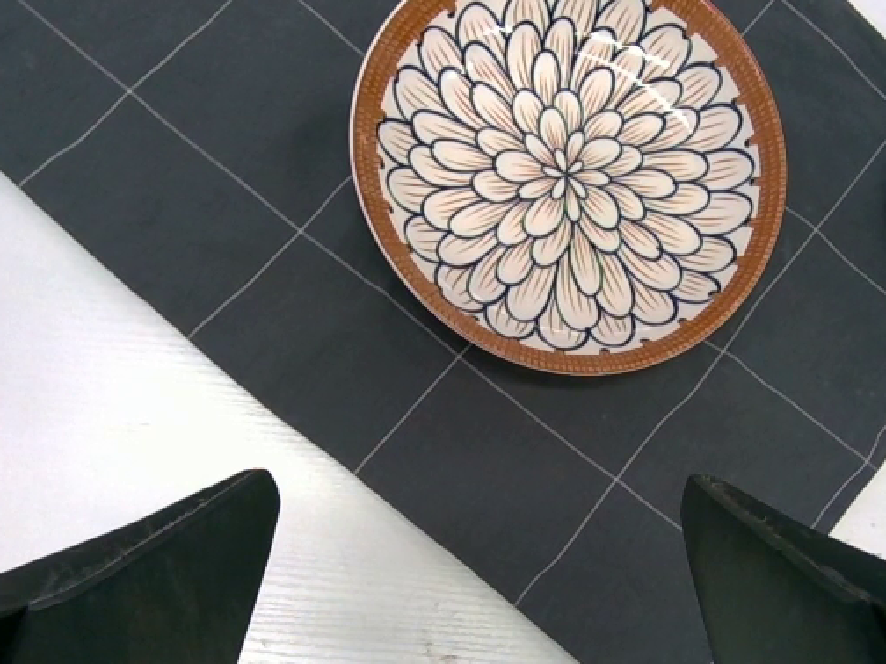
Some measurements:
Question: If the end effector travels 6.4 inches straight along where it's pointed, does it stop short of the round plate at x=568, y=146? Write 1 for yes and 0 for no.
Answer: 1

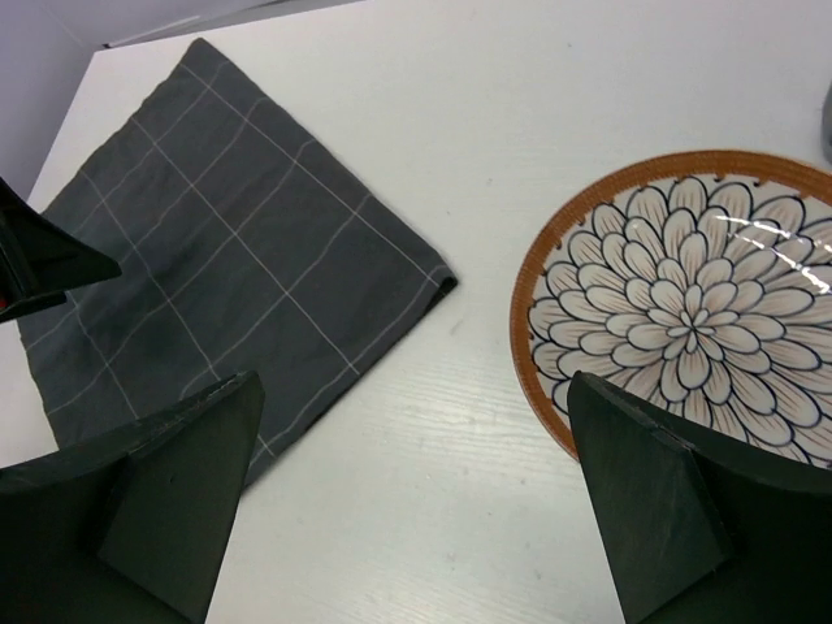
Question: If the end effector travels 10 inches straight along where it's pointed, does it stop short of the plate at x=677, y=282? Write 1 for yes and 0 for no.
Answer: 0

